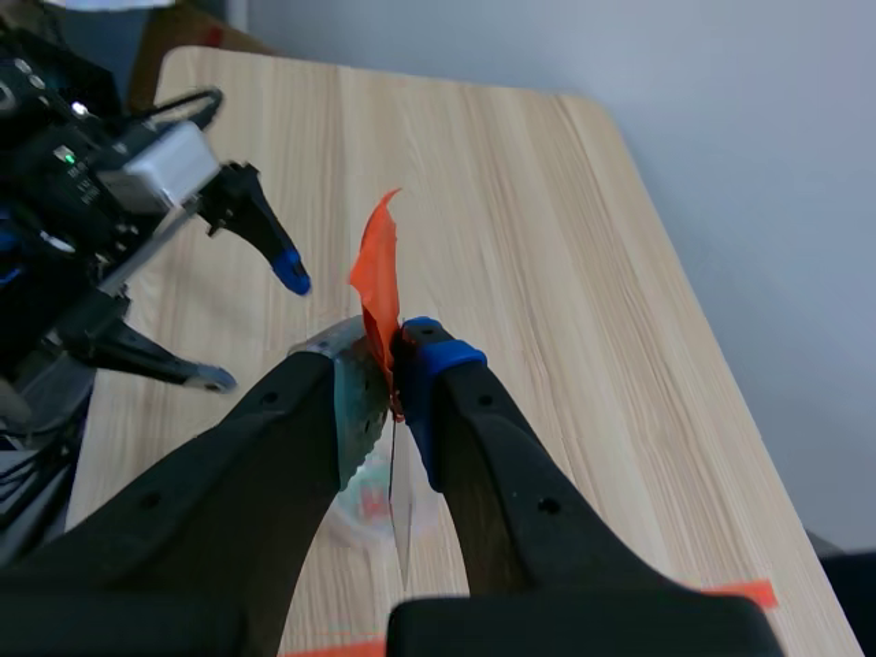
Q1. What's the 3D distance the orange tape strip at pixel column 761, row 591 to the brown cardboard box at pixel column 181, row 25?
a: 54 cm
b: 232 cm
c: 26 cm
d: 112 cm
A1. d

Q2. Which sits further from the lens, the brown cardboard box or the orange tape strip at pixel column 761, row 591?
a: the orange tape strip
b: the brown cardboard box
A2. b

